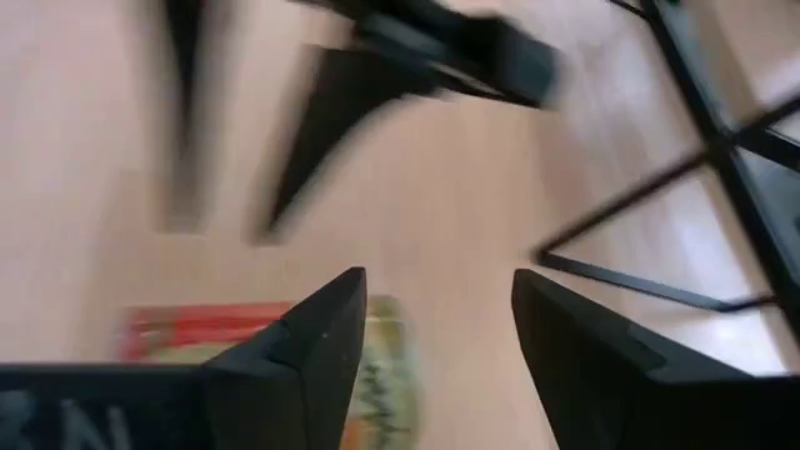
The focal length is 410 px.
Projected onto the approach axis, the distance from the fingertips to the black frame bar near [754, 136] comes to 3.0 in.
